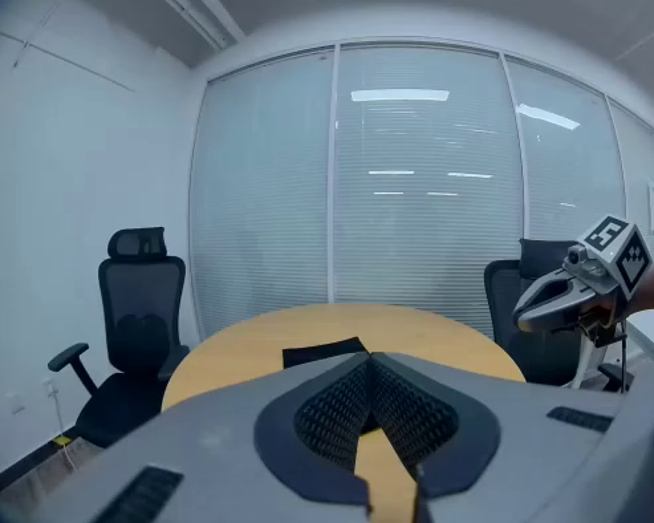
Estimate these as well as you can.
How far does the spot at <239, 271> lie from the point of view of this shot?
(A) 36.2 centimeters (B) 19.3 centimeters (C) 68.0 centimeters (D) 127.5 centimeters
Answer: D
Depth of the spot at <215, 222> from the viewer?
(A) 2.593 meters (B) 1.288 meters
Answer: B
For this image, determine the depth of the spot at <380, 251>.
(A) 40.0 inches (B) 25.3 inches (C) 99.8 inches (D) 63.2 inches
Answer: A
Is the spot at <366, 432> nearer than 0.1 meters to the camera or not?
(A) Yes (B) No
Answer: B
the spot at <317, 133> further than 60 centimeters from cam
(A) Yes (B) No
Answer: A
